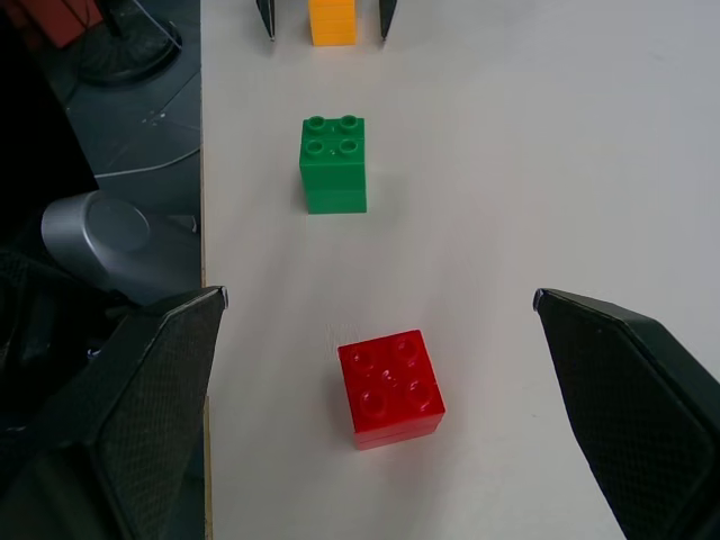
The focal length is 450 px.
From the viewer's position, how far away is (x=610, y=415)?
0.074 m

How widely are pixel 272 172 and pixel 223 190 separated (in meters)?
0.029

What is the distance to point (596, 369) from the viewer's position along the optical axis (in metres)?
0.078

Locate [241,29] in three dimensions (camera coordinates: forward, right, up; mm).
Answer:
(323, -83, 176)

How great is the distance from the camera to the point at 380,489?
16.4cm

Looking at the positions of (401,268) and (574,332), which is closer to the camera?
(574,332)

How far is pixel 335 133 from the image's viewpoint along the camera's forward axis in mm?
209

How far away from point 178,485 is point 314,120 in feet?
0.573

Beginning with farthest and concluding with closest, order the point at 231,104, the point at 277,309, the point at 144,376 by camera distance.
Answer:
the point at 231,104
the point at 277,309
the point at 144,376

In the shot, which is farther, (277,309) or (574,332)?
(277,309)

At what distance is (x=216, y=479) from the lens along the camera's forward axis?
0.169 metres

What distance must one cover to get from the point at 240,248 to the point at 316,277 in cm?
4.4

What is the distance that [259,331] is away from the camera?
200 millimetres

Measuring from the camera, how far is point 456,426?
0.172 meters

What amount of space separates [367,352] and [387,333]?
40 mm

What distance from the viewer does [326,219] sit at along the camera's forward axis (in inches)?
9.07

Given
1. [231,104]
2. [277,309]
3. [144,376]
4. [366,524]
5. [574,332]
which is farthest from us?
[231,104]

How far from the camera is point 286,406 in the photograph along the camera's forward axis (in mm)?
181

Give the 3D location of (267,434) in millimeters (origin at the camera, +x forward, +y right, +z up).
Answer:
(175, -34, -66)

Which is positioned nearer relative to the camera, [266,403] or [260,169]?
[266,403]

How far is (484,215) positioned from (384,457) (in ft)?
0.415

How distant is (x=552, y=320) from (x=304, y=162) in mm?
138

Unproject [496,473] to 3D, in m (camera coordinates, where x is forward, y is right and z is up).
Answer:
(0.163, 0.053, -0.075)
